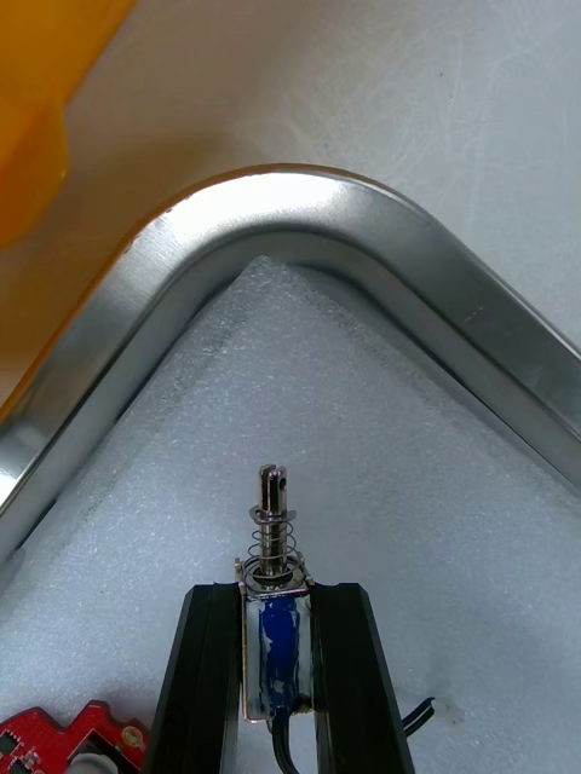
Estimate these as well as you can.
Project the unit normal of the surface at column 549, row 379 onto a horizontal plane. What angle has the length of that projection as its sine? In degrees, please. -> ~7°
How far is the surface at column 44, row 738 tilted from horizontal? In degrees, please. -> ~16°
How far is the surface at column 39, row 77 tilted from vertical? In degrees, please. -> ~89°
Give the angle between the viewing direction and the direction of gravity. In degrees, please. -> ~12°
